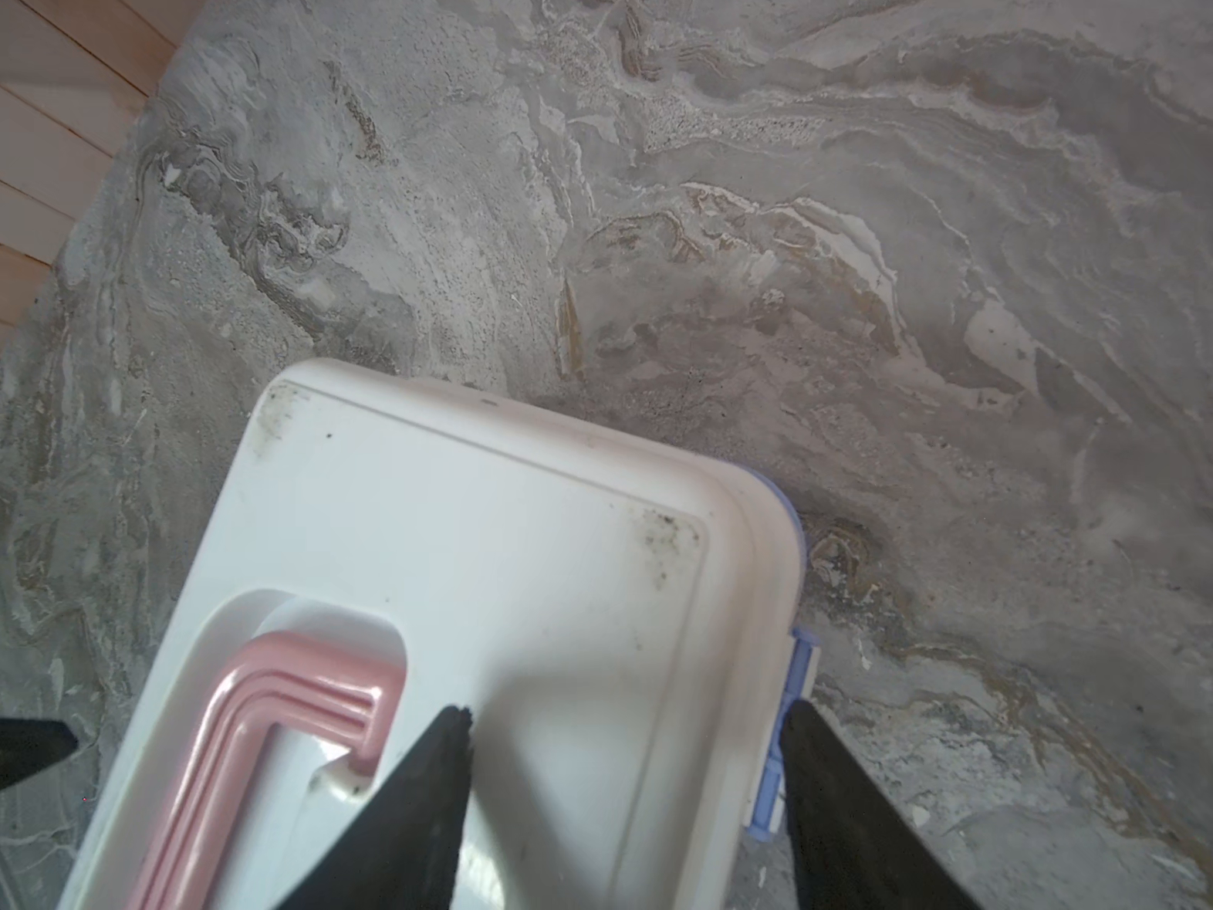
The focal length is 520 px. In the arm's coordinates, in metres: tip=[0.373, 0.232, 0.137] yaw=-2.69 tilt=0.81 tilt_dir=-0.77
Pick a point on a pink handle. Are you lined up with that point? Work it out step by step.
Pink handle: at (299, 683)
Going straight down, the gripper lands at: (608, 733)
Gap right in the picture ≈ -0.075 m
Gap up in the picture ≈ 0.005 m
Picture right, in the arm's axes = (cos(yaw), sin(yaw)) = (cos(-2.69), sin(-2.69)) = (-0.900, -0.436)
Picture up, in the arm's axes = (-sin(yaw), cos(yaw)) = (0.436, -0.900)
Move = gap right · picture right + gap up · picture up = -0.075 · (-0.900, -0.436) + 0.005 · (0.436, -0.900) = (0.070, 0.028) m
New position = tip + move = (0.373, 0.232) + (0.070, 0.028) = (0.443, 0.260) m
Distance to move = √(0.070² + 0.028²) = 0.075 m
Lined up (within 0.02 m)? 0.075 ≥ 0.02, so no
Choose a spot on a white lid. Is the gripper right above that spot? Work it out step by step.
White lid: at (566, 567)
Going straight down, the gripper lands at: (608, 733)
Gap right in the picture ≈ -0.007 m
Gap up in the picture ≈ 0.028 m
Picture right, in the arm's axes = (cos(yaw), sin(yaw)) = (cos(-2.69), sin(-2.69)) = (-0.900, -0.436)
Picture up, in the arm's axes = (-sin(yaw), cos(yaw)) = (0.436, -0.900)
Move = gap right · picture right + gap up · picture up = -0.007 · (-0.900, -0.436) + 0.028 · (0.436, -0.900) = (0.019, -0.022) m
New position = tip + move = (0.373, 0.232) + (0.019, -0.022) = (0.392, 0.210) m
Distance to move = √(0.019² + (-0.022)²) = 0.029 m
Lined up (within 0.02 m)? 0.029 ≥ 0.02, so no
